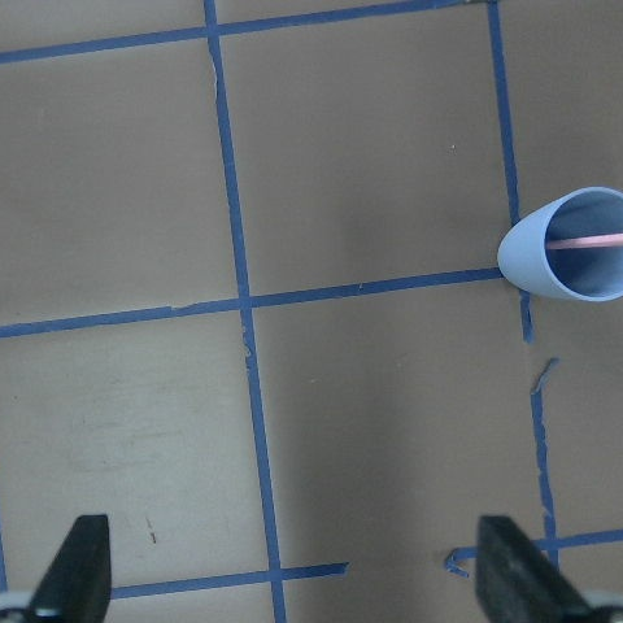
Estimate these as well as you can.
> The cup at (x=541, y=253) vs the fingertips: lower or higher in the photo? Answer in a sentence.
In the photo, the cup at (x=541, y=253) appears higher than the fingertips.
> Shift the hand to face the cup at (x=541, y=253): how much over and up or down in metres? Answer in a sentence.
Relative to where the gripper currently aims, the cup at (x=541, y=253) lies 0.19 meters to the right and 0.07 meters up.
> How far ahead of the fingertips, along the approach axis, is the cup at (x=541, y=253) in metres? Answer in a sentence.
Moving straight along its axis, the tool tip reaches the level of the cup at (x=541, y=253) after 0.27 meters.
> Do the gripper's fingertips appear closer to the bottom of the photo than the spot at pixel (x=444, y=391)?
Yes.
